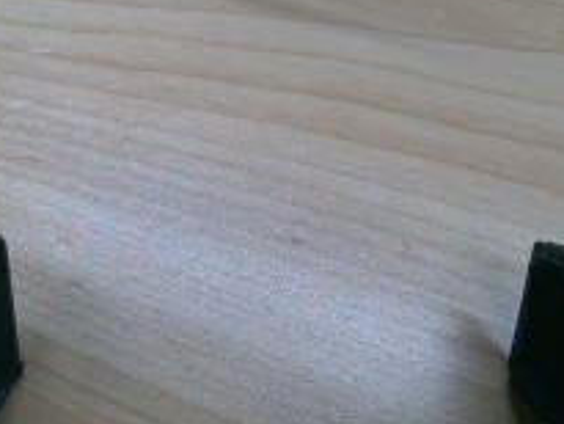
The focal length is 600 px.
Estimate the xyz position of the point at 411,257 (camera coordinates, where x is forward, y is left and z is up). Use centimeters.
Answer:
(11.3, -2.3, -0.9)

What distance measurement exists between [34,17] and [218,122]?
2.05 inches

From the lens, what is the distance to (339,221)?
0.12 meters

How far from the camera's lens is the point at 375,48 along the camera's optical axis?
0.456 ft

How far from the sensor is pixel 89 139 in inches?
4.70

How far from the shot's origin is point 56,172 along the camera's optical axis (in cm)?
11.5

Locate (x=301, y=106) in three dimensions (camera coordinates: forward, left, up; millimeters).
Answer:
(129, -4, 22)

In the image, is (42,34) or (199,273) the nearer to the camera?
(199,273)

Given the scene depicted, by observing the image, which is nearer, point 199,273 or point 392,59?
point 199,273

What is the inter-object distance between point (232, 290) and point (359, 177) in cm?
3.5

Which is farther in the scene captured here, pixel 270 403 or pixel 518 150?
pixel 518 150

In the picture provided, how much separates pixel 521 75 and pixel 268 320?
8.1 centimetres

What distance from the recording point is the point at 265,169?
120 millimetres

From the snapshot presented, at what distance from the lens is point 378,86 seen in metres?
0.13

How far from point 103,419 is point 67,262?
29 millimetres

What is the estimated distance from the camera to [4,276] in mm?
80

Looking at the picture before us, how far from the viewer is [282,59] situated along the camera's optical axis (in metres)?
0.14

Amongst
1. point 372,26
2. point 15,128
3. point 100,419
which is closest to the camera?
point 100,419

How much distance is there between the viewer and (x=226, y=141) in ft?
0.40

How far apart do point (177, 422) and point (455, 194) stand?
6.8 centimetres

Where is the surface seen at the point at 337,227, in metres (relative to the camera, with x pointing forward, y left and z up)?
(0.115, -0.010, -0.003)

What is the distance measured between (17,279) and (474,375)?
0.08m

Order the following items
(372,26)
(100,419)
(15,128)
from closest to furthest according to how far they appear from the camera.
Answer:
(100,419) < (15,128) < (372,26)
